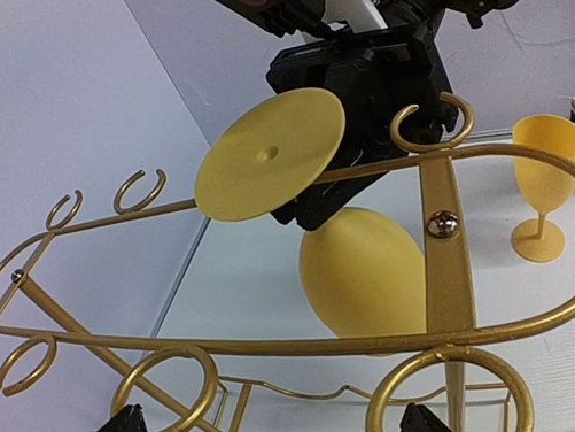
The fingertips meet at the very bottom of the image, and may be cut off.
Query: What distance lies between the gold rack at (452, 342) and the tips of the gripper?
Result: 5.0 cm
